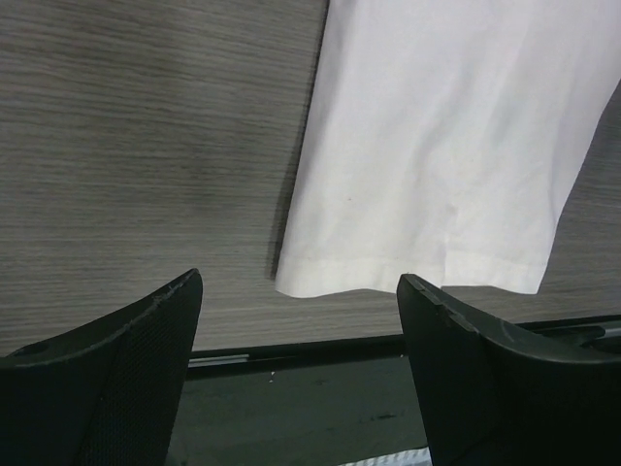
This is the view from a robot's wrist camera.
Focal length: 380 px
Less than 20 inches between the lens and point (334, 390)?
Yes

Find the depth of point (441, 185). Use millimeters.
260 millimeters, roughly.

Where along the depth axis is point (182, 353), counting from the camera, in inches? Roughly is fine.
5 inches.

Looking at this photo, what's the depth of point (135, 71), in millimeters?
Roughly 177 millimeters.

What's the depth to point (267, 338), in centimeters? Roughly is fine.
Approximately 25 centimeters.

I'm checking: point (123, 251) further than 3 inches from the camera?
Yes

